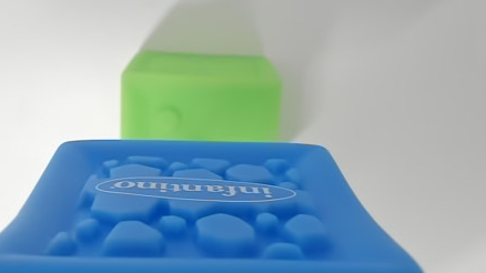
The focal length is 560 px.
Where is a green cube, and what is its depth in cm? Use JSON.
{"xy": [208, 98], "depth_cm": 18.9}
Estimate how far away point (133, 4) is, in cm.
22.8
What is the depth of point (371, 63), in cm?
23.4
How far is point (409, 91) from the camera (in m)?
0.237
